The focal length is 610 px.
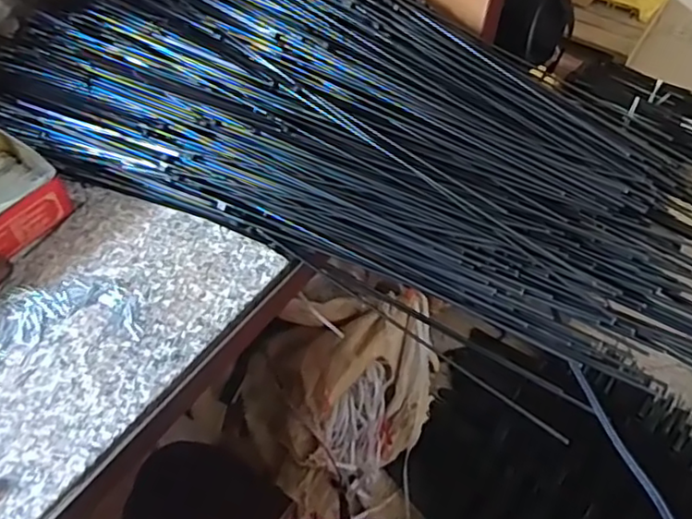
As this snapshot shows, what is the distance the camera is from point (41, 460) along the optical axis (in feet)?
1.480

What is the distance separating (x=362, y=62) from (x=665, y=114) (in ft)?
4.291

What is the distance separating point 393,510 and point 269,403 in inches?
11.79

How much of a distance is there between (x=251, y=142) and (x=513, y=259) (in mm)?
241

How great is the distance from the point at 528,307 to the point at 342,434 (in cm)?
61.8

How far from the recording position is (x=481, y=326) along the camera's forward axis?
1.427m

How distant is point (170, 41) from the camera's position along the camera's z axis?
580 millimetres

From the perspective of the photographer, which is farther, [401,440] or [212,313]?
[401,440]

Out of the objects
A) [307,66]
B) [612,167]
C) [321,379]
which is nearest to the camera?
[612,167]

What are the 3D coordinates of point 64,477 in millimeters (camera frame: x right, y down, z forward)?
(-192, 146, 446)

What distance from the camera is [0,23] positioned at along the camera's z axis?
2.276 ft

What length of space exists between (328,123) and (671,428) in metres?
1.042

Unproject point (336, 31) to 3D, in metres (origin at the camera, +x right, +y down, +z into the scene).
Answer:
(-0.009, -0.222, 0.564)

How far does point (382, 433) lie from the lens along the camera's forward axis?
40.38 inches

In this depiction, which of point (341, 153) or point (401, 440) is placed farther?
point (401, 440)

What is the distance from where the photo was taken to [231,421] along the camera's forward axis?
1.155 metres

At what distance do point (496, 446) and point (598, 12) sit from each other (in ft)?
5.323

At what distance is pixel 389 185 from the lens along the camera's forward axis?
49.2cm

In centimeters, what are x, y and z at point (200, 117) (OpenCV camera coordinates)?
(-13.2, -13.0, 53.9)

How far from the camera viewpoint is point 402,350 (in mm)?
980

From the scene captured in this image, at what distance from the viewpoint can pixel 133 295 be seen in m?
0.524

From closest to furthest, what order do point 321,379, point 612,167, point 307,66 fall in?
point 612,167
point 307,66
point 321,379

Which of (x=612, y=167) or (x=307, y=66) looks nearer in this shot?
(x=612, y=167)
